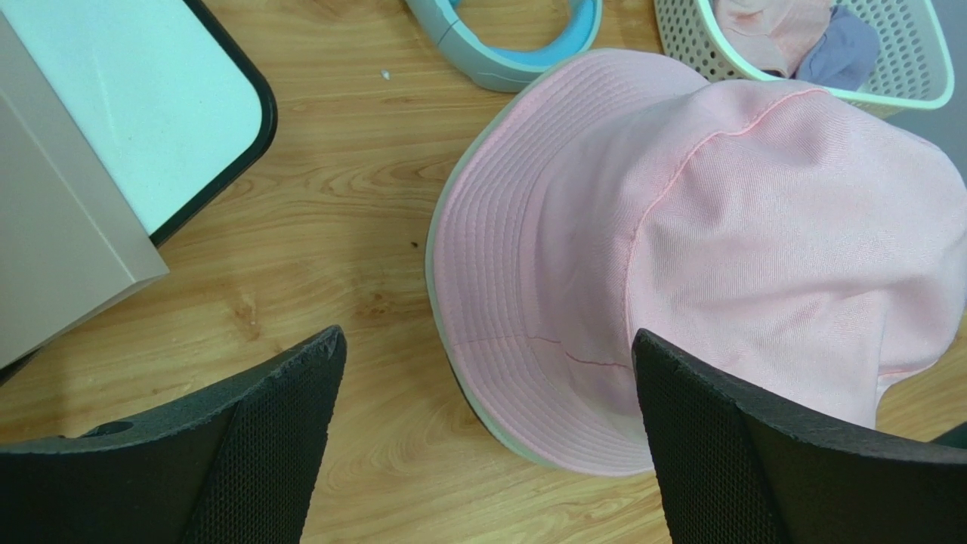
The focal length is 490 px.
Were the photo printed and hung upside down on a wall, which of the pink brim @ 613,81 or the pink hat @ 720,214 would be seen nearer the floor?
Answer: the pink brim
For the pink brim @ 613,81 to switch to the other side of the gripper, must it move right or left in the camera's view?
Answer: left
